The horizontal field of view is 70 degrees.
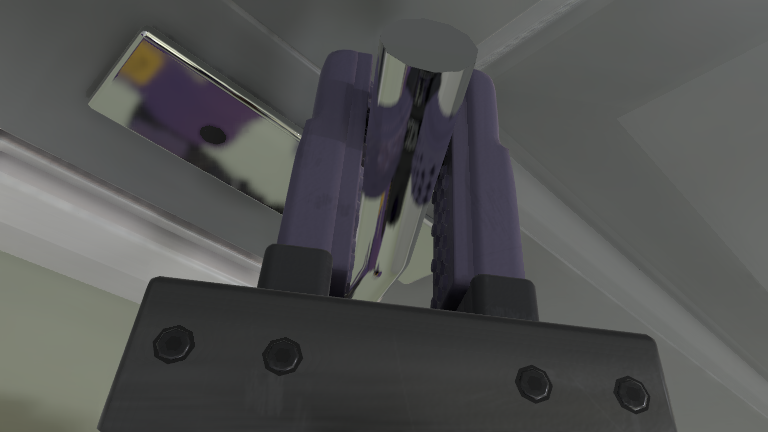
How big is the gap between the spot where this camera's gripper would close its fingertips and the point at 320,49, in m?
0.043

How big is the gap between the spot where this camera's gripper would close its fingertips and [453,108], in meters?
0.034

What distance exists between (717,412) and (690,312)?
14.1cm

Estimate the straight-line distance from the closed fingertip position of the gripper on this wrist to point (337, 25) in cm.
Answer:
3.8

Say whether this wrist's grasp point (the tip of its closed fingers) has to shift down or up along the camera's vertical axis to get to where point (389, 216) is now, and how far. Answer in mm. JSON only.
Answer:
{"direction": "down", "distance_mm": 30}

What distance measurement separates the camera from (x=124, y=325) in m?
0.321

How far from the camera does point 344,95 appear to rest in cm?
10.9

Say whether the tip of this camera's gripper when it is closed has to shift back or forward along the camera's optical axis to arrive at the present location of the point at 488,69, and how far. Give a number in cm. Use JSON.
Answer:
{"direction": "forward", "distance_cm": 4.7}

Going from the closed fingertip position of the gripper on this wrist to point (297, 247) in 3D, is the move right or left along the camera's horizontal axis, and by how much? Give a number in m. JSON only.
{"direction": "left", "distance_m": 0.018}

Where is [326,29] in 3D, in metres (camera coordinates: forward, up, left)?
(0.152, 0.052, 0.016)

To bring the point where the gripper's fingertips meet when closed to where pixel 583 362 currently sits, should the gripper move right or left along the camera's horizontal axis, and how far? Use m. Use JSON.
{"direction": "right", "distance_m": 0.021}

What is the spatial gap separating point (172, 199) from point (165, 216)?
14 millimetres

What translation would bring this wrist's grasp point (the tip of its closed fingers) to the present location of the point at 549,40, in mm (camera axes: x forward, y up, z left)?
(37, 23, -45)

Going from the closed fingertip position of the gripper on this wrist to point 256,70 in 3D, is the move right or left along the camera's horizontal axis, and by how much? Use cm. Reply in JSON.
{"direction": "left", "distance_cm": 4.4}

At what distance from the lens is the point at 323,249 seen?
8.5 cm

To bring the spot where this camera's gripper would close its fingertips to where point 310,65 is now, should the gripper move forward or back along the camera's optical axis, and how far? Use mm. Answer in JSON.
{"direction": "forward", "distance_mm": 36}

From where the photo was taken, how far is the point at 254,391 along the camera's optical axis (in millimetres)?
63

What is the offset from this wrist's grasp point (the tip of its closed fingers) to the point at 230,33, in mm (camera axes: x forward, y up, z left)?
(28, 22, 49)

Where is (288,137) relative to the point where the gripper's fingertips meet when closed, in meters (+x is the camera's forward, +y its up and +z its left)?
(0.053, -0.004, 0.037)

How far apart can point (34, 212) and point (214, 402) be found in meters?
0.189
